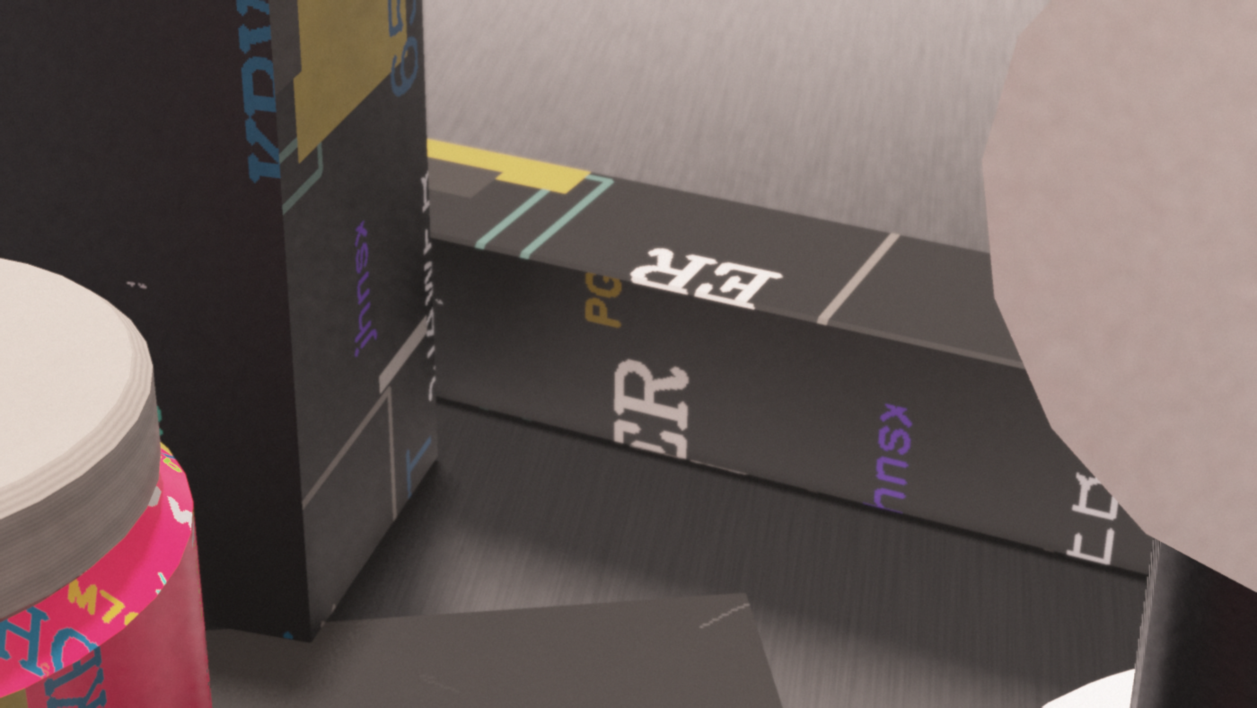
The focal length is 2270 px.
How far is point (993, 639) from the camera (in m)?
0.395
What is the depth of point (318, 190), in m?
0.364
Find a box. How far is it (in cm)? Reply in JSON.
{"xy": [753, 348], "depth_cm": 42.7}
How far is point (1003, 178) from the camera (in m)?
0.250
